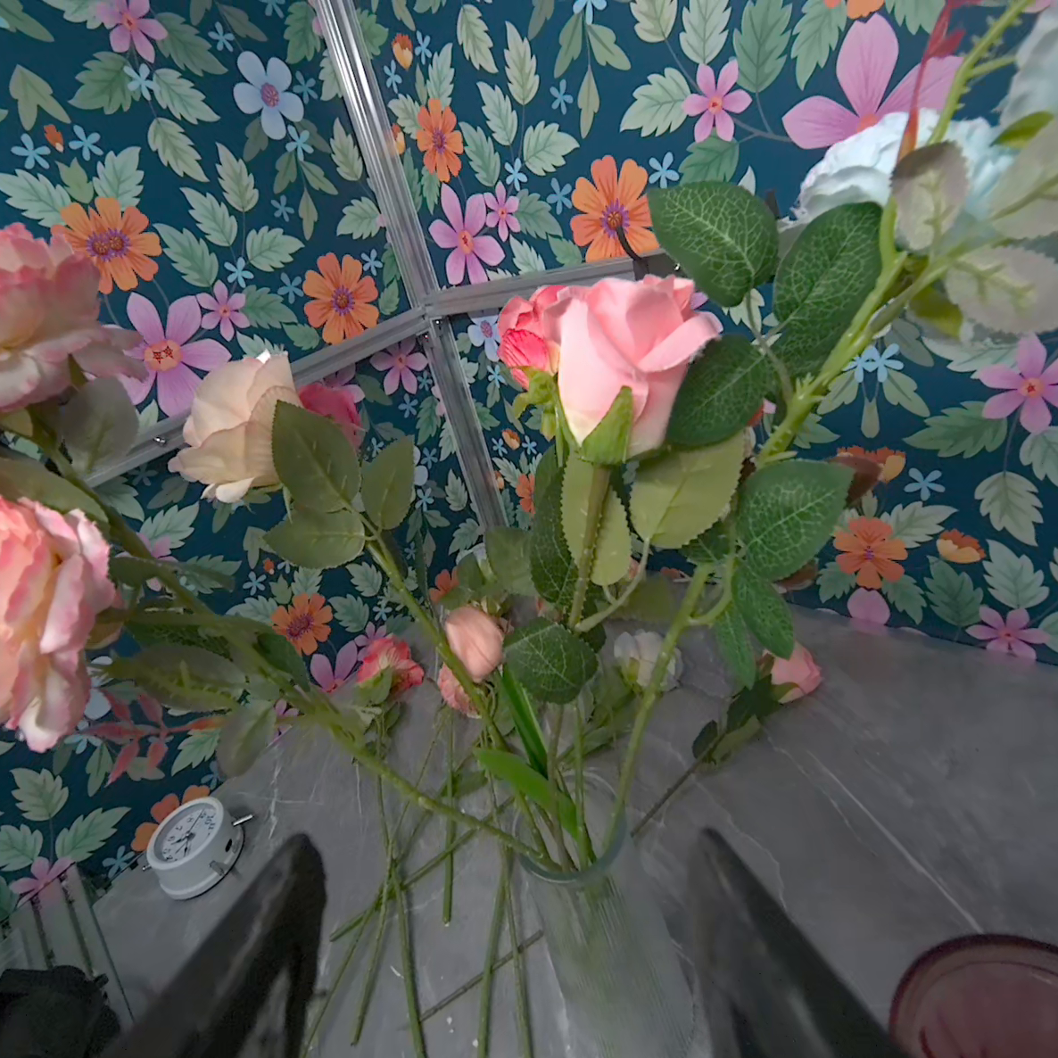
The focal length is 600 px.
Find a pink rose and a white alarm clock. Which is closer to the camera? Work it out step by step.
Pink rose: pixel (8, 592), depth ≈ 15.9 cm
White alarm clock: pixel (193, 853), depth ≈ 62.4 cm
Depths: 15.9 < 62.4
Closer: pink rose
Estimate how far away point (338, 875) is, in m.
0.600
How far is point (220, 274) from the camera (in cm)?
74.2
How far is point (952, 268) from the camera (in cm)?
15.6
